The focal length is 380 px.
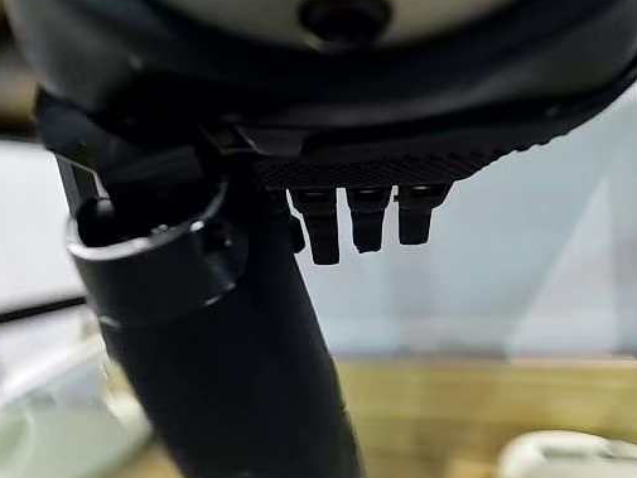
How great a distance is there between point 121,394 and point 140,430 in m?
0.057

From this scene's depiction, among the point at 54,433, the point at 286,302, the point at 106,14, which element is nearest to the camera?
the point at 106,14

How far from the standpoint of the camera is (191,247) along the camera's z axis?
0.056m

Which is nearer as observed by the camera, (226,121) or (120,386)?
(226,121)

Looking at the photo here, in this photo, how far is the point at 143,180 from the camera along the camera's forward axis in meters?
0.059

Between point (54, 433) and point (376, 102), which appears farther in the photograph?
point (54, 433)

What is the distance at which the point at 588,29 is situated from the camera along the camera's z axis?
44 millimetres

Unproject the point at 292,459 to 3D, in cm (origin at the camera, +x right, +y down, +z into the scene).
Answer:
(-0.5, 4.3, 7.1)

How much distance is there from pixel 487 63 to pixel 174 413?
0.069m

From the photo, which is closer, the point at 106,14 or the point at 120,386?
the point at 106,14

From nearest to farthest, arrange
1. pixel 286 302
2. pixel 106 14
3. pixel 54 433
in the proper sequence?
1. pixel 106 14
2. pixel 286 302
3. pixel 54 433

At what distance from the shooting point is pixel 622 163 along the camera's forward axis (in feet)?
0.739

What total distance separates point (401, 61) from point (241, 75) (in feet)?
0.062

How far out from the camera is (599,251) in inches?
9.24

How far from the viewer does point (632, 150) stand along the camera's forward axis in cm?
22.3

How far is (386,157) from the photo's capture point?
0.065 m

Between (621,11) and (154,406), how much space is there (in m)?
0.083

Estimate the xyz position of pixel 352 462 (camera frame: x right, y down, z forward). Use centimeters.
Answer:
(0.8, 5.0, 8.1)

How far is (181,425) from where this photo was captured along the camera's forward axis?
6.5cm

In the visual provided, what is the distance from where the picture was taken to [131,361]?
61 millimetres

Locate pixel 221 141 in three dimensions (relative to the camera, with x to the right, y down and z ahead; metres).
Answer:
(-0.014, -0.014, 0.058)

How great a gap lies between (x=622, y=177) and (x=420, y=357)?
17.3 centimetres

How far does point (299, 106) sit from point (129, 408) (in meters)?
0.426
